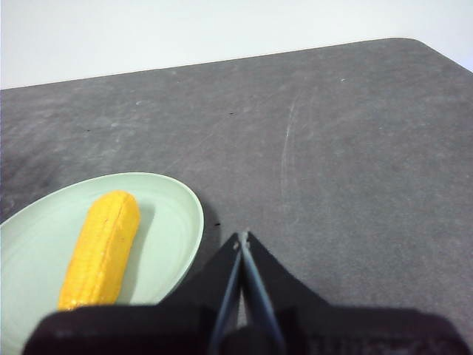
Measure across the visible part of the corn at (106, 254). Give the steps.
True size ≈ 3.9 cm
Edges: (76, 245), (126, 261)
Apparent size = √((126 - 76)² + (261 - 245)²) = 52 px
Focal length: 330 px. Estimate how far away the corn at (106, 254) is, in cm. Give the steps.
Distance = focal length × true size / apparent size = 330 × 3.9 / 52 = 24.8 cm
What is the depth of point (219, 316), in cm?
8.0
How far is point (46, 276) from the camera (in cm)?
27.8
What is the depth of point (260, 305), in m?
0.090
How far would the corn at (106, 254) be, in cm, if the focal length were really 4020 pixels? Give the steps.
Distance = focal length × true size / apparent size = 4020 × 3.9 / 52 = 301.5 cm
